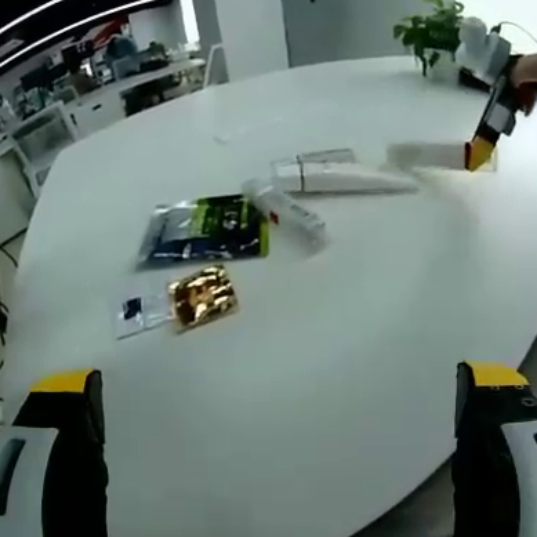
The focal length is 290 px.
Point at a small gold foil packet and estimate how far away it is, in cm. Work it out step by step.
Pixel: (202, 297)
Edges: (172, 309), (231, 283)
Apparent span = √((231 - 172)² + (309 - 283)²) = 64 px
Actual span ≈ 6.3 cm
Depth = focal length × actual span / apparent span = 290 × 6.3 / 64 = 28.5 cm
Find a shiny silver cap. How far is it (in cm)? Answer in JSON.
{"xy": [430, 158], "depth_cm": 35.9}
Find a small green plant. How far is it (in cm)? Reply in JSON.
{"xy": [431, 31], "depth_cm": 72.8}
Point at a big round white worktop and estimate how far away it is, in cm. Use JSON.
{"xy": [287, 359], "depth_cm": 21.4}
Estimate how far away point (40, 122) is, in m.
1.265
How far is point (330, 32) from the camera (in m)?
2.714
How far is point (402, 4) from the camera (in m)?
1.897
